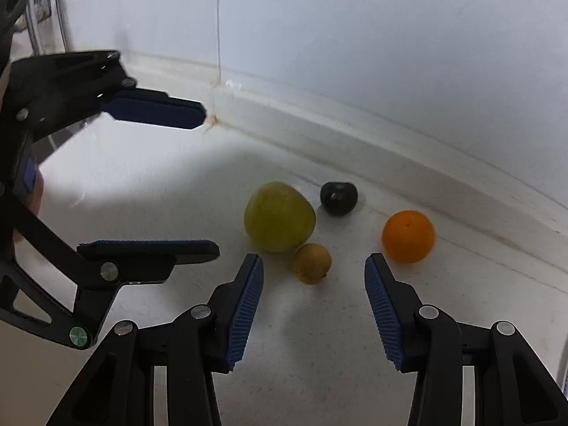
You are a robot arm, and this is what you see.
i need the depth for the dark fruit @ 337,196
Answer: Approximately 8.1 inches
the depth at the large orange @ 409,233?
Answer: Approximately 7.0 inches
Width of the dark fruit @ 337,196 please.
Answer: Approximately 1.1 inches
